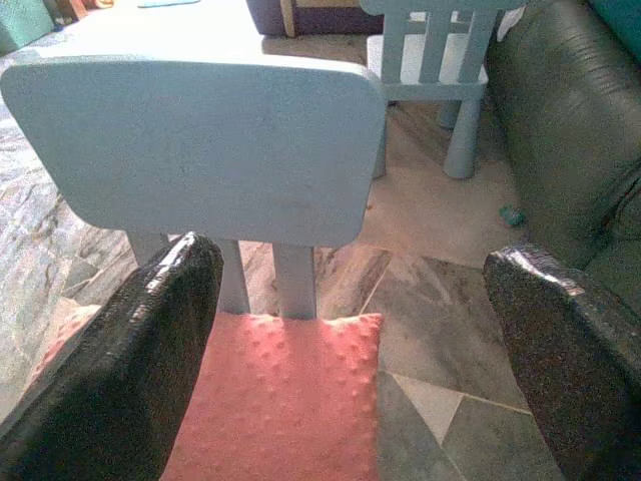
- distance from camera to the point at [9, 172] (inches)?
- 48 inches
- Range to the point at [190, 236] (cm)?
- 9 centimeters
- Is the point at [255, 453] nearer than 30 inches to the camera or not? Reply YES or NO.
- YES
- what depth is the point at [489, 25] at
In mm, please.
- 809 millimeters
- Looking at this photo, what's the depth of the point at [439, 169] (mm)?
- 1113 millimeters
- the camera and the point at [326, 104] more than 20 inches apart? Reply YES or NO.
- NO
